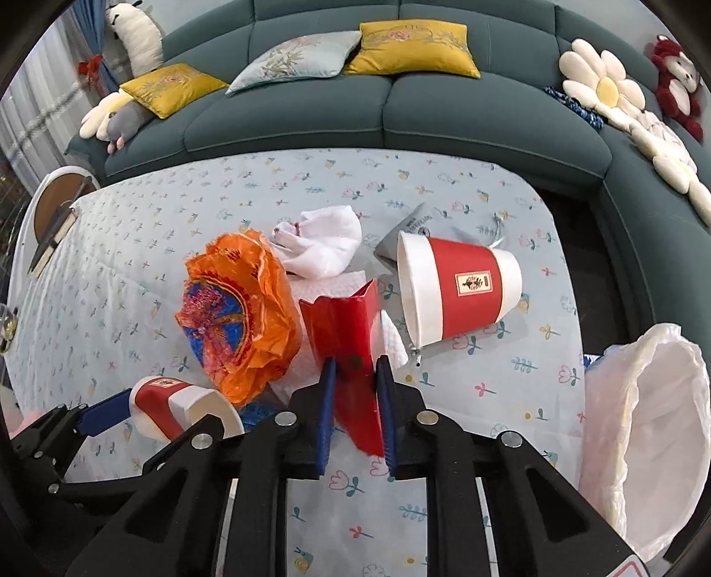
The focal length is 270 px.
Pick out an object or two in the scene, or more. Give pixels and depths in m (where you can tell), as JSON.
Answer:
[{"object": "crumpled orange plastic bag", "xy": [240, 310], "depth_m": 0.173}, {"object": "dark green sofa", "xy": [400, 102], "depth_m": 0.582}, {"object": "crumpled red paper box", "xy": [349, 337], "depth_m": 0.114}, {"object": "white plastic bag", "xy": [657, 426]}]

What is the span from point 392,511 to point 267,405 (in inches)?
4.58

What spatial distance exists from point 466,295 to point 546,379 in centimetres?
9.9

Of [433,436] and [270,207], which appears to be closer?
[433,436]

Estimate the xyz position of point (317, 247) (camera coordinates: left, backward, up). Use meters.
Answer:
(0.028, -0.193, 0.036)

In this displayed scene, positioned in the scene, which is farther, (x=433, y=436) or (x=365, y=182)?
(x=365, y=182)

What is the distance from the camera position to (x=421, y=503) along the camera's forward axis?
0.466ft

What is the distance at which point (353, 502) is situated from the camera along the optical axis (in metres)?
0.15

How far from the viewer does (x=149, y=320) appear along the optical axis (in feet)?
0.77

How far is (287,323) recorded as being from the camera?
15.4 cm

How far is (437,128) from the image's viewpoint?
0.58 metres

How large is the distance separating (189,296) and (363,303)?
13.8cm

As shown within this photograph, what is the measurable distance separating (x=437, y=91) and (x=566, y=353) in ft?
2.35

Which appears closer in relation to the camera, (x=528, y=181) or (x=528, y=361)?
(x=528, y=361)

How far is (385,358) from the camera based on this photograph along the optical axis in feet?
0.40

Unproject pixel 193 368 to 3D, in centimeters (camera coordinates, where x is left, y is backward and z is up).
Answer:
(14.3, -20.5, -6.0)

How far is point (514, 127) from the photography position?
0.52 meters

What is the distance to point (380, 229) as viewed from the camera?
0.26 m
